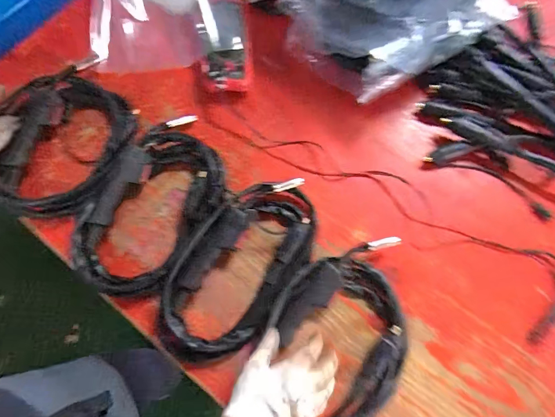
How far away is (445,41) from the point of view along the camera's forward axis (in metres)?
0.63

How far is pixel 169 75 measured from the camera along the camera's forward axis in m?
0.76

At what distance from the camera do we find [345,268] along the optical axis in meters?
0.63

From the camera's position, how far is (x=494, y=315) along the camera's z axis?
0.61m

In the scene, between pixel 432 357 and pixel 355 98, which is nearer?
pixel 432 357

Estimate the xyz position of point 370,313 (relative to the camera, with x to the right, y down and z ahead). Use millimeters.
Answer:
(165, 185, 628)

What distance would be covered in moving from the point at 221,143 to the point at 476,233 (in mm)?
518

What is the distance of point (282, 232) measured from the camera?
0.65m

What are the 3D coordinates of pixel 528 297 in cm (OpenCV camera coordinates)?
(44.6, 15.8, 61.4)

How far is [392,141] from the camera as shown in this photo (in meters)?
0.72

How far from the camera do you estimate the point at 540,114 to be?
695 mm

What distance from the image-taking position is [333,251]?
2.097 feet

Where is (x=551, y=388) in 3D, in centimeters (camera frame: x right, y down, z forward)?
(45.7, 30.0, 57.2)

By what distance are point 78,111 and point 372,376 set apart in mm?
723

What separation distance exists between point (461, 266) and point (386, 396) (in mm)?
264

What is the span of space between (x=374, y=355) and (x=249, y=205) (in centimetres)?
32.6

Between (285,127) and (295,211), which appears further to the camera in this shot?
(285,127)

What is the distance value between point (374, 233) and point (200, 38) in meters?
0.54

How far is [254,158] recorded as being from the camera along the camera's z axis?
0.72 meters

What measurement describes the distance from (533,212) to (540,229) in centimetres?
3.3
